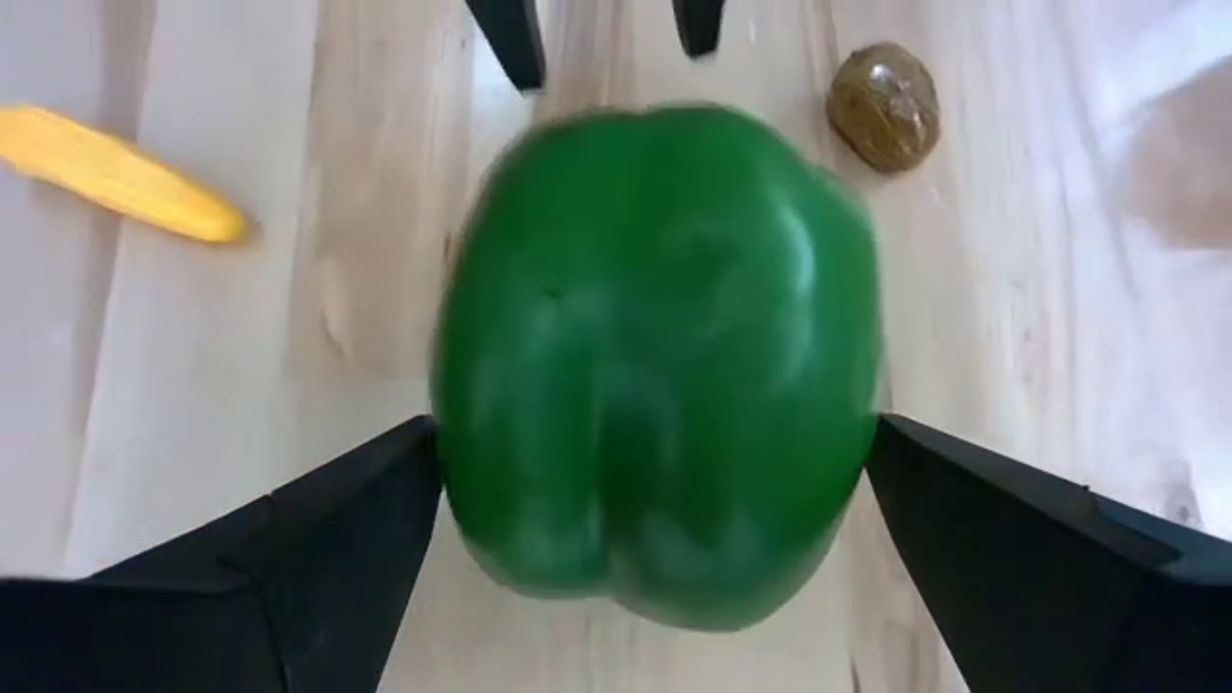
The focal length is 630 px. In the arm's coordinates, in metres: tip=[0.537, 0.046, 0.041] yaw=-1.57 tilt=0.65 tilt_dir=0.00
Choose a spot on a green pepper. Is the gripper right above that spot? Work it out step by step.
Green pepper: at (657, 353)
Going straight down, the gripper lands at: (674, 449)
Offset right in the image ≈ -0.005 m
Offset up in the image ≈ 0.009 m
Image right, in the arm's axes = (cos(yaw), sin(yaw)) = (cos(-1.57), sin(-1.57)) = (0.001, -1.000)
Image up, in the arm's axes = (-sin(yaw), cos(yaw)) = (1.000, 0.001)
Move = offset right * image right + offset up * image up = -0.005 * (0.001, -1.000) + 0.009 * (1.000, 0.001) = (0.009, 0.005) m
Goal = tip + move = (0.537, 0.046) + (0.009, 0.005) = (0.546, 0.051) m
Distance to move = sqrt(0.009^2 + 0.005^2) = 0.010 m
Lined up (within 0.02 m)? 0.010 < 0.02, so yes
